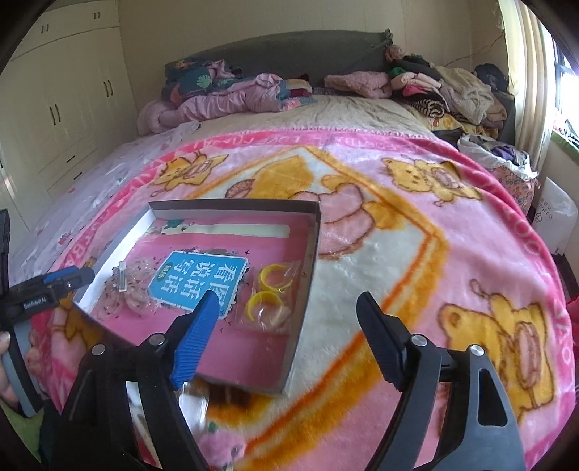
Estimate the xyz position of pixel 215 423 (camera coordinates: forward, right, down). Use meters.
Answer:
(0.137, -0.064, 0.163)

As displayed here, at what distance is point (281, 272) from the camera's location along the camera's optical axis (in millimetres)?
229

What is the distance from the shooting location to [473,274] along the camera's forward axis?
0.205m

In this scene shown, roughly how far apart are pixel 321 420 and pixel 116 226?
481 mm

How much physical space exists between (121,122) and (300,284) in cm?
293.3

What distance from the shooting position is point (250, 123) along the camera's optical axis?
896 millimetres

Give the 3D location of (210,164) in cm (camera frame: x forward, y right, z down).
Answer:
(51.8, -19.6, -18.6)

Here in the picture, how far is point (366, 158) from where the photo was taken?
455 millimetres

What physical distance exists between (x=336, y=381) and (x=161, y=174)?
2.057 ft

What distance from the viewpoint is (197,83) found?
1.064 metres

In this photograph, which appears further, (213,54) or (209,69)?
(213,54)

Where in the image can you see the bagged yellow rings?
[271,294]

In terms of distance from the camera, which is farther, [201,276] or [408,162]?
[408,162]

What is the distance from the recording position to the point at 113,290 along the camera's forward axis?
0.677ft

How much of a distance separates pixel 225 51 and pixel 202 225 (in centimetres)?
202.4

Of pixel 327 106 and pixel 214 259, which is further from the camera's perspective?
pixel 327 106

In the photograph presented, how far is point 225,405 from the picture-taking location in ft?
0.493

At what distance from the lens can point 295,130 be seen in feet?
2.162
